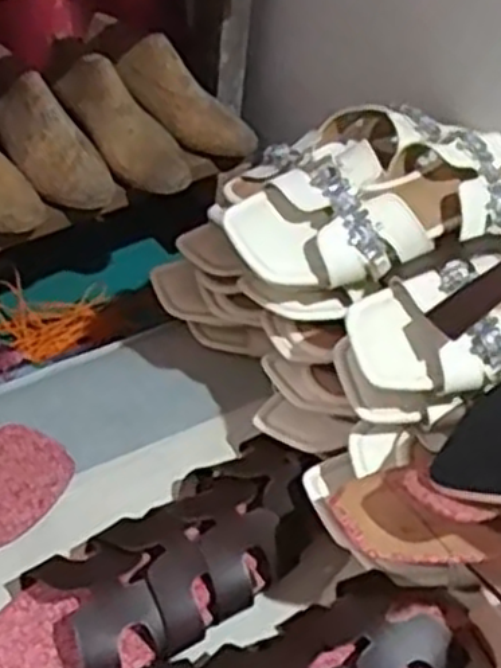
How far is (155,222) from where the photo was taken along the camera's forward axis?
1.16 metres

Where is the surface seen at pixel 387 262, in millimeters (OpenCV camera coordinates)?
(91, -48, 647)

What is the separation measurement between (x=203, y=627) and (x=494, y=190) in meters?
0.37

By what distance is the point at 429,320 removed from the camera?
594mm

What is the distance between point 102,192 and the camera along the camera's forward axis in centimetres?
85.9

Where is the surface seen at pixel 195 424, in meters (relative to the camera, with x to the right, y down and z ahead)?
(-0.047, 0.075, 0.768)

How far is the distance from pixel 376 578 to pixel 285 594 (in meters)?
0.07

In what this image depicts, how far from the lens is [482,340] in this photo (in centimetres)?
59.0

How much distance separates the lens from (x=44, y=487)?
68.9 cm

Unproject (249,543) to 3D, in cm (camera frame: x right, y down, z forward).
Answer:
(-0.2, 14.4, 64.0)

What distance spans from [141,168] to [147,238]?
0.913 ft

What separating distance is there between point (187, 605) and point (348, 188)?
0.30 m

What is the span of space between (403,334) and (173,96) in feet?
1.53

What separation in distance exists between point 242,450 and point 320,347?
0.11 metres

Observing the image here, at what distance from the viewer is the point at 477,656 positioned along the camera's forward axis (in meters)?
0.64

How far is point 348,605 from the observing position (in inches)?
25.36

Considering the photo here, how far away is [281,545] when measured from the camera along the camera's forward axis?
658mm

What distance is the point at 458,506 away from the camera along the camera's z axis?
519mm
